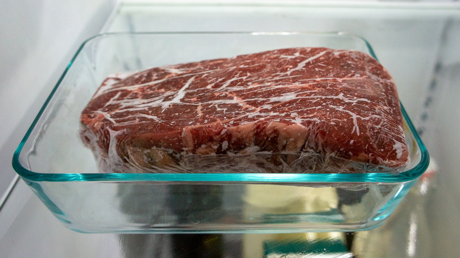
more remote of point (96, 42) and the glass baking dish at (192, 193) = point (96, 42)
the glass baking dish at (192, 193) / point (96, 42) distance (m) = 0.160
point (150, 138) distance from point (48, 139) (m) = 0.069
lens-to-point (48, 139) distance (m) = 0.287
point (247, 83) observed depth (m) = 0.287
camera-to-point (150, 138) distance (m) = 0.257
